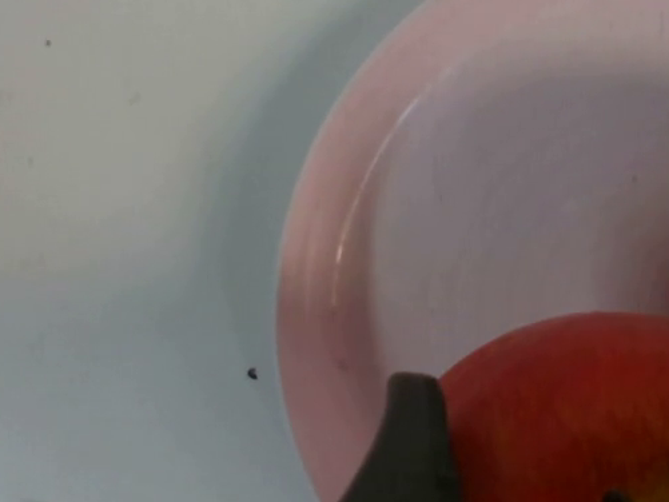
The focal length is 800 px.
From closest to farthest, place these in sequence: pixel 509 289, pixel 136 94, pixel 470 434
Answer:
pixel 470 434 → pixel 509 289 → pixel 136 94

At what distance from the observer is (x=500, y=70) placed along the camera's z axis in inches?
7.85

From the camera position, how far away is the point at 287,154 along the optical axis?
0.691 feet

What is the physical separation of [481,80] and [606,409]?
0.11 meters

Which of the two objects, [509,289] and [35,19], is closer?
[509,289]

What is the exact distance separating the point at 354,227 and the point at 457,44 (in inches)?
1.99

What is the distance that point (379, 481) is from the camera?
0.08 m

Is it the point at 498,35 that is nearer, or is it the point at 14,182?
the point at 498,35

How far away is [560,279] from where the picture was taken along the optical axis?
193mm

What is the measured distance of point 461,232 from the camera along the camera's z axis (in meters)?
0.20

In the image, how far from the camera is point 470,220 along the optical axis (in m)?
0.20

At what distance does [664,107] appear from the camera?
0.635 ft

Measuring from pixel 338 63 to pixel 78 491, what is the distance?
0.425 ft

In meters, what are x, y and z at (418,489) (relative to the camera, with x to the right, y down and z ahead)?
(0.008, 0.023, 0.077)

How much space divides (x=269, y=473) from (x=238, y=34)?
0.12 metres

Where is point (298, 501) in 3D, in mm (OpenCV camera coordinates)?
(-9, 62, 200)

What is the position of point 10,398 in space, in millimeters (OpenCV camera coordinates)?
(-85, 39, 216)

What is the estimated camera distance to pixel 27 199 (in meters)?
0.22

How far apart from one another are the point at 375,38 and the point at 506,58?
0.03 m

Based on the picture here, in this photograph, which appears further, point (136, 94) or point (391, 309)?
point (136, 94)

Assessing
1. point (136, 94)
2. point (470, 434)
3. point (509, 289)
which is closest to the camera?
point (470, 434)

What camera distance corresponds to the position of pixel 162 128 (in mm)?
217

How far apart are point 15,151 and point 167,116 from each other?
1.70 inches
